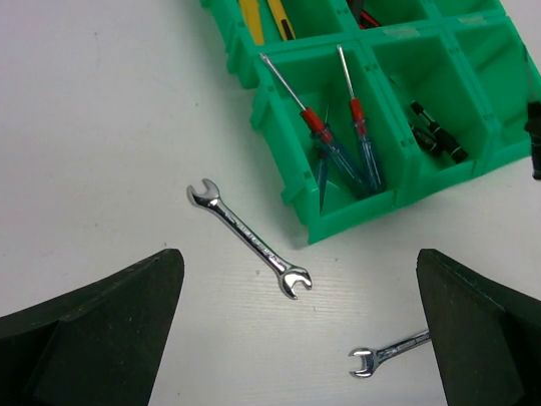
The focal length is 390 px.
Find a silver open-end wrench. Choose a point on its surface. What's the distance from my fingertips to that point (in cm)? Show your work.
Where the fingertips would meet: pixel (298, 257), depth ≈ 14.9 cm
Silver open-end wrench: pixel (290, 274), depth ≈ 39.7 cm
Ahead = object depth − fingertip depth = 39.7 − 14.9 = 24.8 cm
Right of the fingertips ≈ -1.9 cm
Down from the fingertips ≈ 4.5 cm
Distance = √(ahead² + right² + down²) = √(24.8² + (-1.9)² + 4.5²) = 25.3 cm
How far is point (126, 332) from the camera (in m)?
0.105
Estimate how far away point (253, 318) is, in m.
0.376
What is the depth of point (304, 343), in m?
0.385
